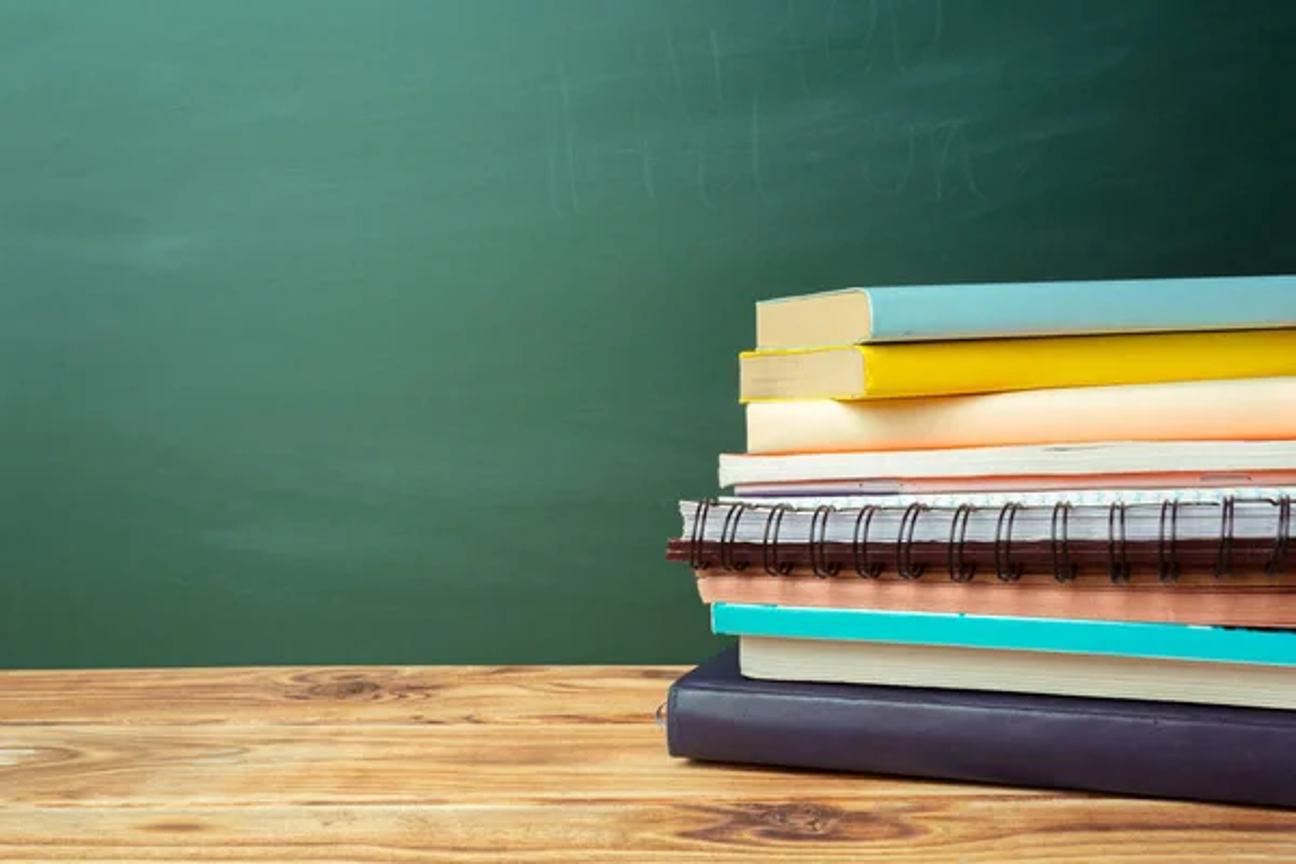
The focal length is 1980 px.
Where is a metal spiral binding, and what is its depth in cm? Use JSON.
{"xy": [1167, 543], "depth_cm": 45.3}
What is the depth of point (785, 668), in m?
0.50
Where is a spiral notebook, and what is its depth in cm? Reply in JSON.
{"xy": [1001, 534], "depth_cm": 47.0}
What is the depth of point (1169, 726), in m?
0.46
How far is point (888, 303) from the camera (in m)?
0.49
